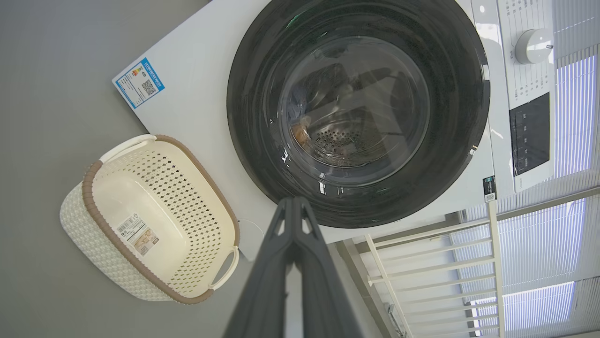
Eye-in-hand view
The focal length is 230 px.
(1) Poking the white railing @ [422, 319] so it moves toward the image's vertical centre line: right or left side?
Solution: right
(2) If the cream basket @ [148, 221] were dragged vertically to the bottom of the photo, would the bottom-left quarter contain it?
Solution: yes
